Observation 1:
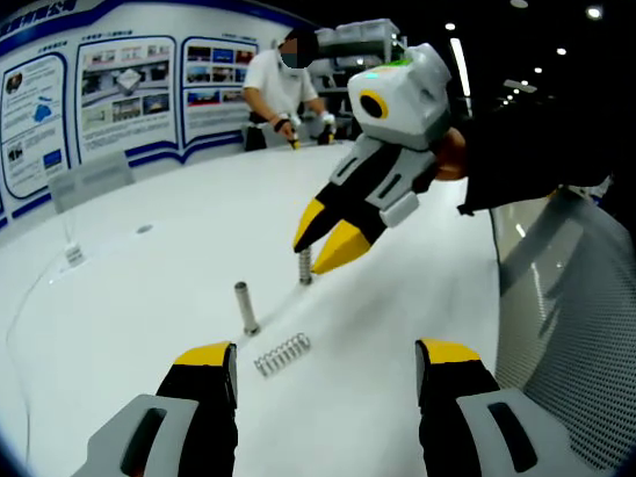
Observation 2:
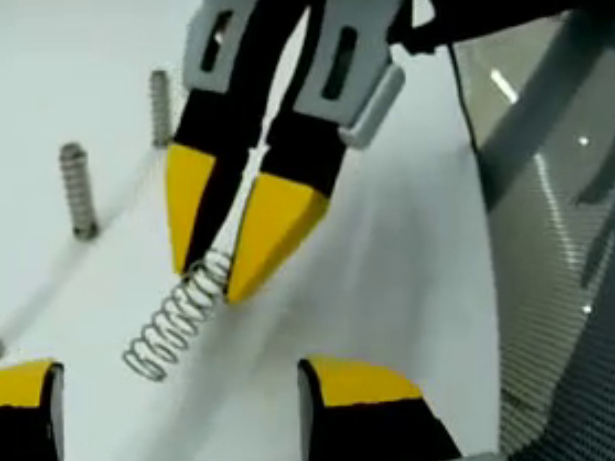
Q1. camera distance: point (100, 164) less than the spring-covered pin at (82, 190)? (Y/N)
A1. N.

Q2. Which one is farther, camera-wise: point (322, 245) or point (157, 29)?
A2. Point (157, 29).

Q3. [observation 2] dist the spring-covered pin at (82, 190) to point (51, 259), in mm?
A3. Approx. 44 millimeters.

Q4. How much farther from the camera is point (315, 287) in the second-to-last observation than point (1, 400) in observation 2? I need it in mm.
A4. 210 millimeters.

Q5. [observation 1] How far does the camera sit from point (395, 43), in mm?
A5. Approx. 1808 millimeters.

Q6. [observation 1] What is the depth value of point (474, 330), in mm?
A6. Approx. 212 millimeters.

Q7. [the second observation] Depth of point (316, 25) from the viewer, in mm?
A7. Approx. 154 millimeters.

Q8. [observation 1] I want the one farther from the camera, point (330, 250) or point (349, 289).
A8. Point (349, 289).

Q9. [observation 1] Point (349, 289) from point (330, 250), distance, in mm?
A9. Approx. 113 millimeters.

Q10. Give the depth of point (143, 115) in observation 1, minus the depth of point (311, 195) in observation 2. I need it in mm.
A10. 1341 millimeters.

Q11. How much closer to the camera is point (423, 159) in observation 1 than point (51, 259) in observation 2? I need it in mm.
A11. 57 millimeters.

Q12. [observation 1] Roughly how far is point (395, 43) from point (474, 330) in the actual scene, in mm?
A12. Approx. 2669 millimeters.

